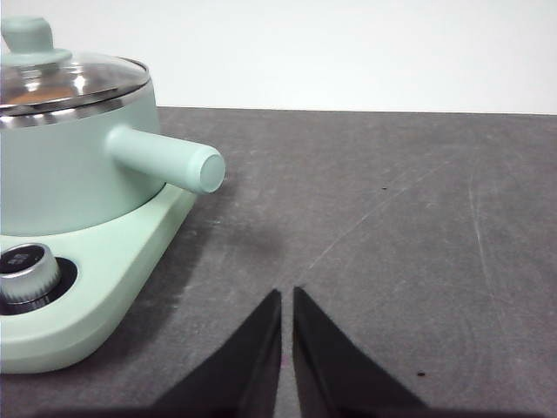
Q1. Find the depth of the steamer at pixel <70, 166>.
[A] 26.5 cm
[B] 55.2 cm
A1. [A]

Q2. farther from camera: the point at <291, 39> or the point at <168, 353>?
[A] the point at <291, 39>
[B] the point at <168, 353>
A2. [A]

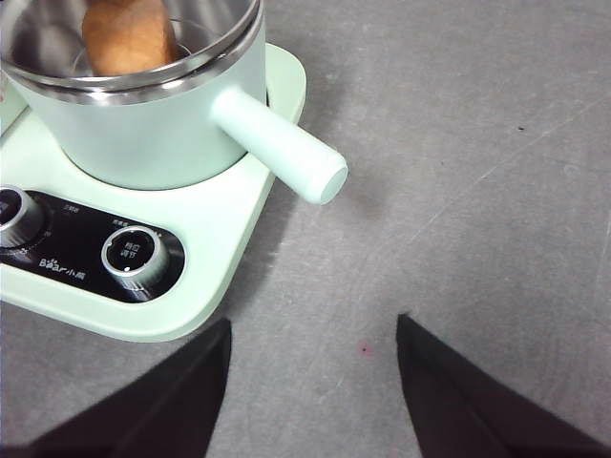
Q3. Find the depth of the orange-brown potato at pixel <129, 32>.
[A] 24.1 cm
[B] 75.3 cm
[C] 42.6 cm
A3. [A]

Q4. farther from camera: the point at <428, 267> or the steamer at pixel <144, 125>?
[A] the steamer at pixel <144, 125>
[B] the point at <428, 267>
A4. [B]

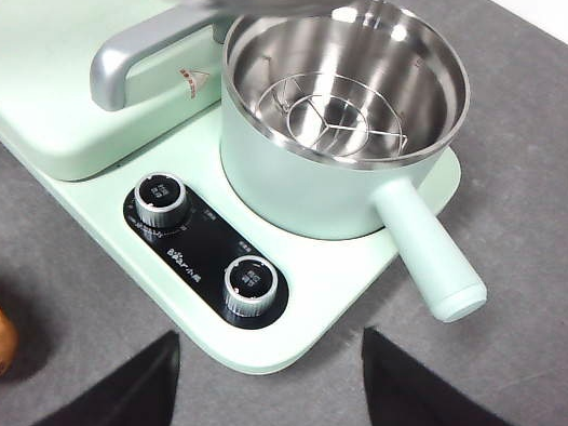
Q5. Find the depth of the steamer at pixel <342, 121>.
[A] 71.2 cm
[B] 37.0 cm
[C] 136.9 cm
A5. [B]

Q6. farther from camera: the point at <560, 143> or the point at <496, 399>?
[A] the point at <560, 143>
[B] the point at <496, 399>
A6. [A]

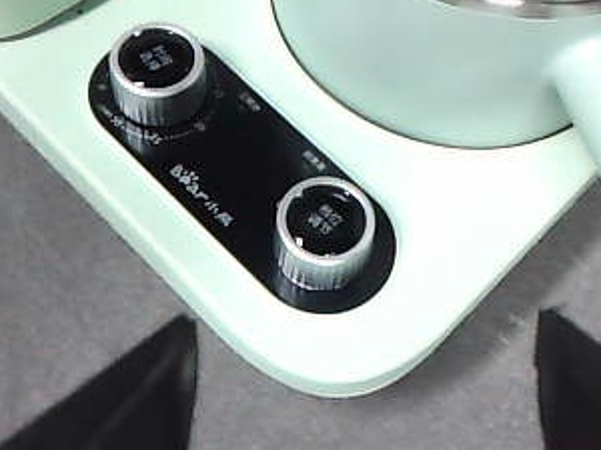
Q7. Find the depth of the black panel at pixel <231, 173>.
[A] 62.7 cm
[B] 32.4 cm
A7. [B]

